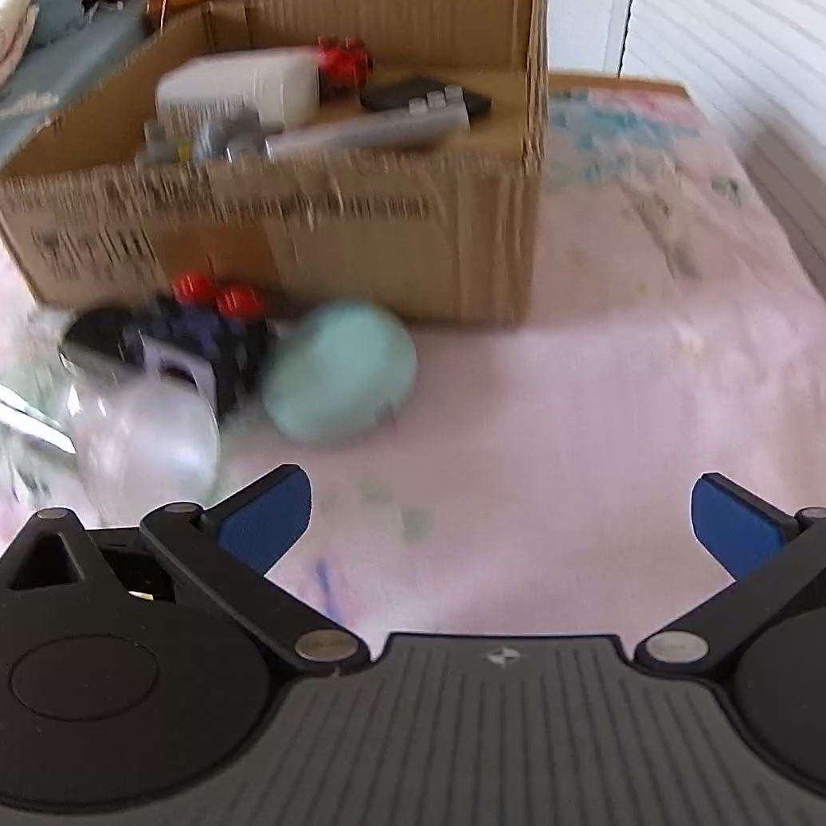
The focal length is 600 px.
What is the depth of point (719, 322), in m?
0.242
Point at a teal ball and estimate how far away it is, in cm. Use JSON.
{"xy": [340, 384], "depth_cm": 19.5}
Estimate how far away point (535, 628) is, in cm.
16.2
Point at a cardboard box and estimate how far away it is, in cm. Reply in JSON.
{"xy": [268, 221], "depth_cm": 19.7}
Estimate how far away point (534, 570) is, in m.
0.174
